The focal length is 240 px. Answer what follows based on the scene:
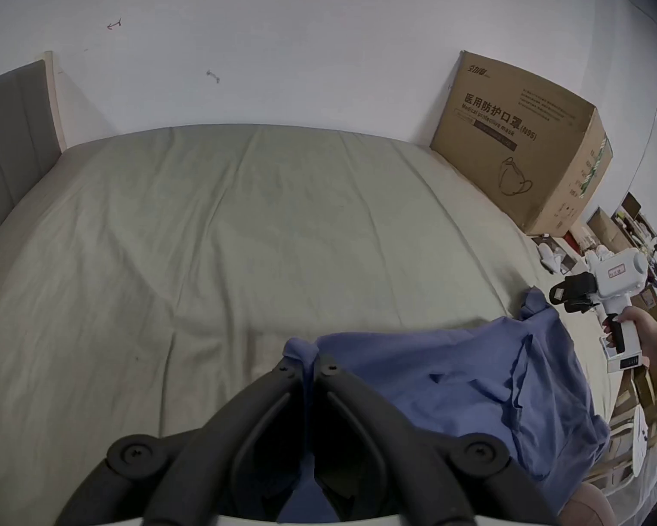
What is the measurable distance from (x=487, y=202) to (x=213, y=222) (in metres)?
0.80

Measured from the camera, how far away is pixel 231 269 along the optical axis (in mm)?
293

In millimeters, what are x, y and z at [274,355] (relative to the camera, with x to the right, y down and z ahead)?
(-53, 94, 234)

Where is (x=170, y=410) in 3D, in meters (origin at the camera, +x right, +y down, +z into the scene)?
(-0.141, 0.138, 0.166)

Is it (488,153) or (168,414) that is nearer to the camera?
(168,414)

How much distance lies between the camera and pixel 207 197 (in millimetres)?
382

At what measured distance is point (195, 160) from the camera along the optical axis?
18.32 inches

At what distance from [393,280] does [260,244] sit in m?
0.20

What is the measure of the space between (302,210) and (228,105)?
55.1 cm

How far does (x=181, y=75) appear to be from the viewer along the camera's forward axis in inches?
19.80

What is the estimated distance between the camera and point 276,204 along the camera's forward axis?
16.02 inches

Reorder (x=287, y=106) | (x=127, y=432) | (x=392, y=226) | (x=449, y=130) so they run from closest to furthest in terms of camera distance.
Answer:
(x=127, y=432)
(x=392, y=226)
(x=287, y=106)
(x=449, y=130)

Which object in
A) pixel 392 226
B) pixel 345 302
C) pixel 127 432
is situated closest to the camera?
pixel 127 432

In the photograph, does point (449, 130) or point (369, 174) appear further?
point (449, 130)

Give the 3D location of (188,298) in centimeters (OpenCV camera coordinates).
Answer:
(-16.1, 4.3, 25.0)

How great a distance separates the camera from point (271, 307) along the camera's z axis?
27.1 centimetres

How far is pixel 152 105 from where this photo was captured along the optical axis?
0.53 metres

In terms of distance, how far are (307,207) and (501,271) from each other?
0.42 meters

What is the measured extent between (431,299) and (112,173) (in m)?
0.68

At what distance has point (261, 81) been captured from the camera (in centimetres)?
61.6

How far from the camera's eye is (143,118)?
0.55 metres

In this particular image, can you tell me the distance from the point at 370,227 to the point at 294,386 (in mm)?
364

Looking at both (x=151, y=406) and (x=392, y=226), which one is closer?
(x=151, y=406)
